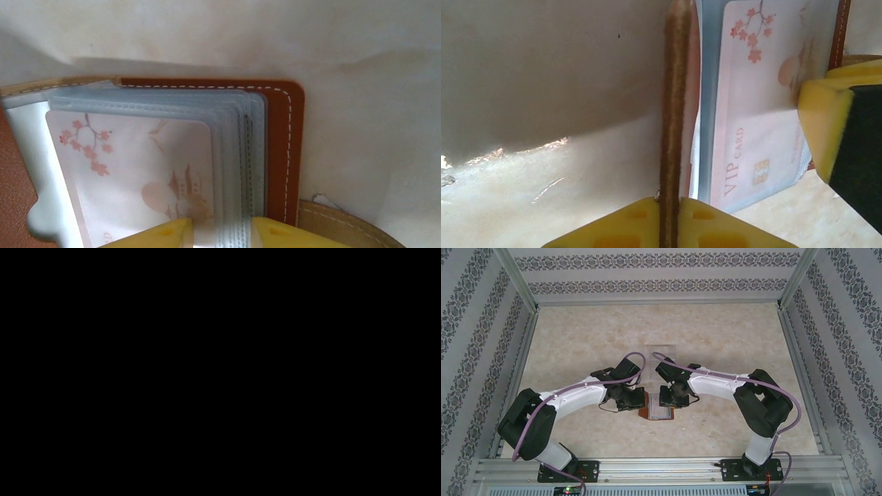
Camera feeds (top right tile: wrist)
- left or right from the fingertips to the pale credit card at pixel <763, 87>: right
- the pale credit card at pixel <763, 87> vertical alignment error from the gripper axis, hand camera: up by 0.02m
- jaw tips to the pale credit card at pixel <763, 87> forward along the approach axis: 0.05m
